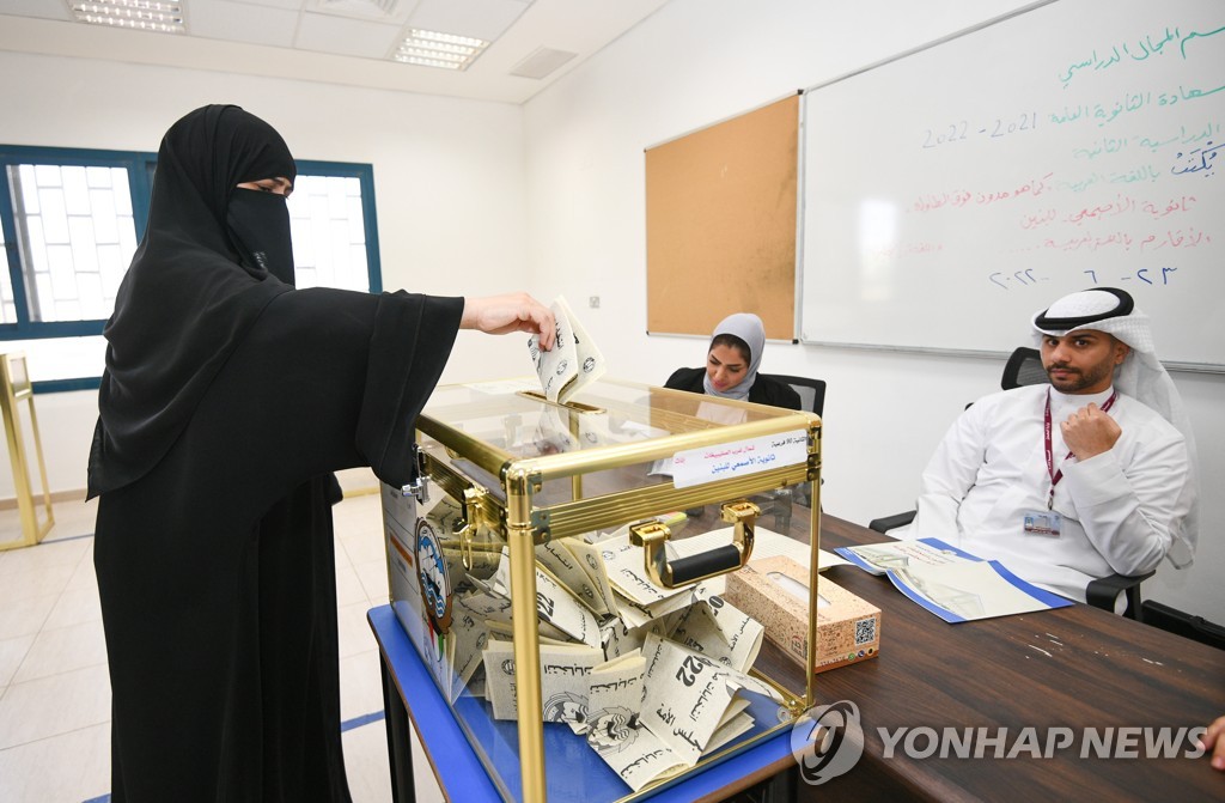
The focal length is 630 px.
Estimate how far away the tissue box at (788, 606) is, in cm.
91.8
